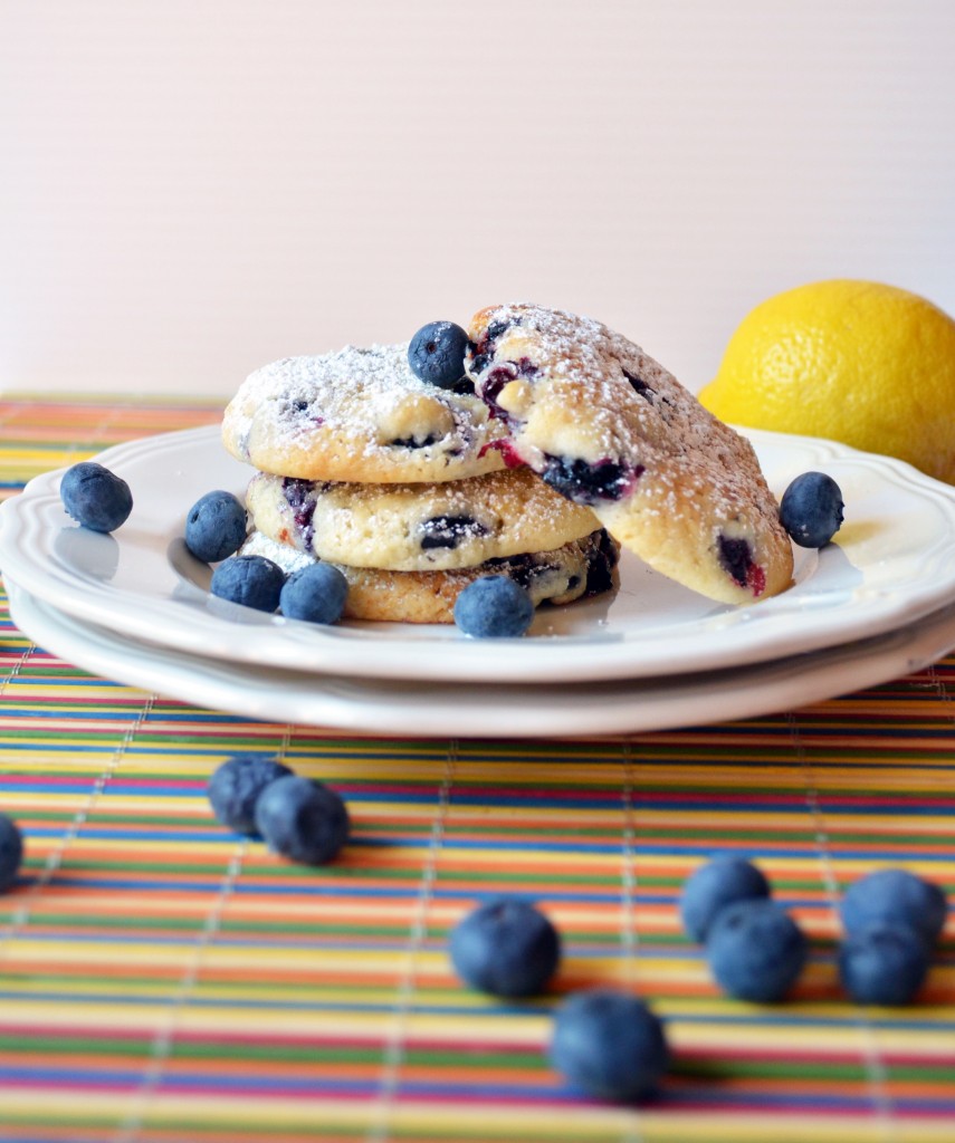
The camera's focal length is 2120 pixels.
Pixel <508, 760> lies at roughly 13.8 inches from the camera.
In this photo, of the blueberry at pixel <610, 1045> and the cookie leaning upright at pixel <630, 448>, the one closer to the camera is the blueberry.
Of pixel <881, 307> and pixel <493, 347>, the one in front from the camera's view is pixel <493, 347>.
